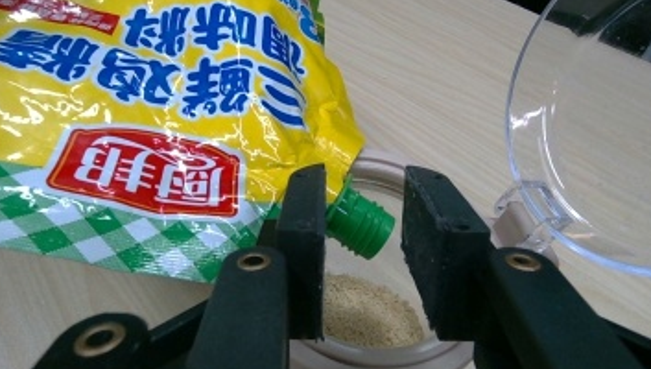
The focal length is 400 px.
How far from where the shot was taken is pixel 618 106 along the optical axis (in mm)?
110

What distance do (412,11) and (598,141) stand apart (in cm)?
38.0

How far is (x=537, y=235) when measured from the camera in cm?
11.7

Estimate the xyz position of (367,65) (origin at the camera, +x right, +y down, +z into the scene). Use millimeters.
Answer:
(39, -108, 360)

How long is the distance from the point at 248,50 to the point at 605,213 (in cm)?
11.7

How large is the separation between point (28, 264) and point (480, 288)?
22.1 centimetres

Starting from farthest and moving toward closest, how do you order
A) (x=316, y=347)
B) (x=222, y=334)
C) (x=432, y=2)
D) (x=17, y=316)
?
(x=432, y=2) → (x=17, y=316) → (x=316, y=347) → (x=222, y=334)

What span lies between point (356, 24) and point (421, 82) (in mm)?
110

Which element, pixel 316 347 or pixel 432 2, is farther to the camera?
pixel 432 2

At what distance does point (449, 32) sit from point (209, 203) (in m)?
0.401

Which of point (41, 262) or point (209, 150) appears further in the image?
point (41, 262)

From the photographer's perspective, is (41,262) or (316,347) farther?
(41,262)

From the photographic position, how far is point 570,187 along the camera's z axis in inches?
4.54

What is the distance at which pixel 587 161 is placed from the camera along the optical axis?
0.374 feet

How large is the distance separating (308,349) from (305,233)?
32 mm

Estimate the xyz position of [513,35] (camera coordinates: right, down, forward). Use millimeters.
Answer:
(208, -164, 434)

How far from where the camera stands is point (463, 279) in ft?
0.252

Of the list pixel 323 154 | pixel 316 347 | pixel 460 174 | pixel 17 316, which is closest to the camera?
pixel 316 347

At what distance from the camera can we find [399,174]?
132 millimetres

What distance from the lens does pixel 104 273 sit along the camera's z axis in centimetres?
20.3

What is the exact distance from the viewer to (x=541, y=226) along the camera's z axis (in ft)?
0.376

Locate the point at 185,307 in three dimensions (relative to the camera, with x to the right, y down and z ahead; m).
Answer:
(-0.068, 0.060, 0.196)

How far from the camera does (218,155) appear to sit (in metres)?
0.118
